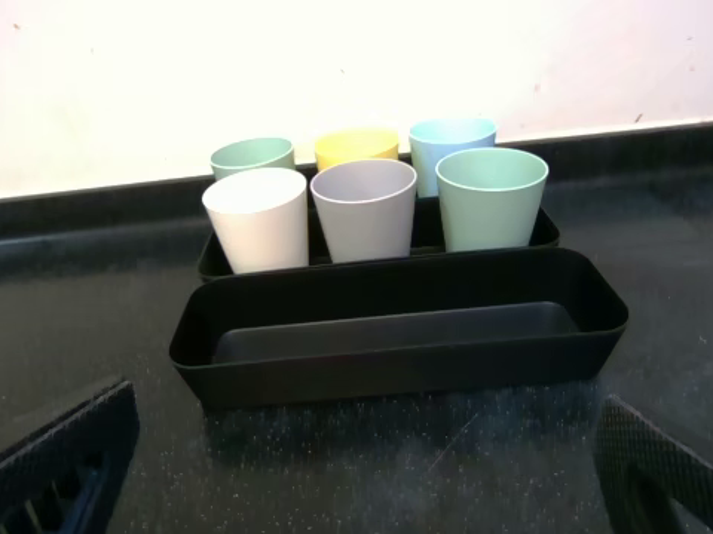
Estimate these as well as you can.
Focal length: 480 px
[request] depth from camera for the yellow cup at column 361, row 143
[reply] ~41.8 centimeters
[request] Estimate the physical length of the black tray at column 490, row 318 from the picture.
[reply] ~25.9 centimeters
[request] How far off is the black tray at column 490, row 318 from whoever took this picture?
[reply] ~32.7 centimeters
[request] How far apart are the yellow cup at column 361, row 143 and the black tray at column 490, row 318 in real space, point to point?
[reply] ~18.9 centimeters
